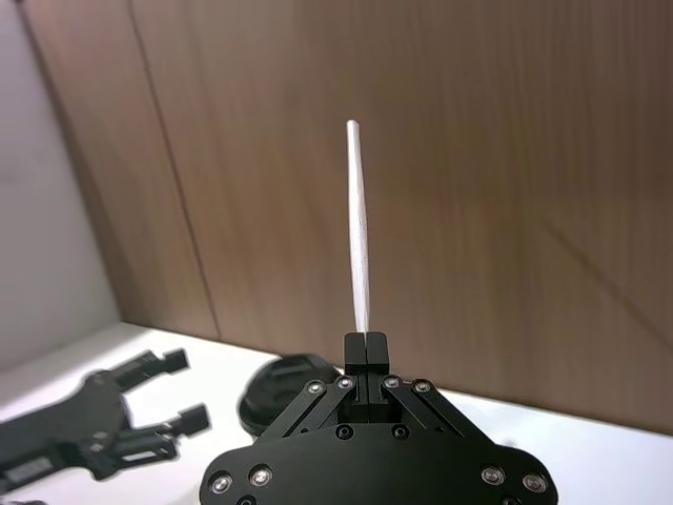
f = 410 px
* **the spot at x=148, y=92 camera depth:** 54.3 cm
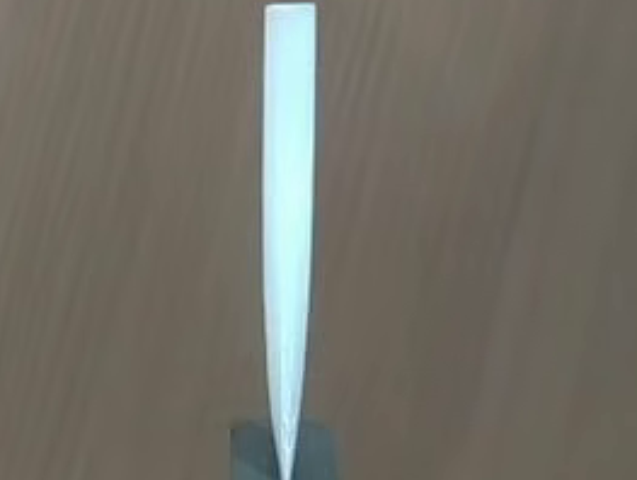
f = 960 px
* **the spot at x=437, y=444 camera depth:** 51.5 cm
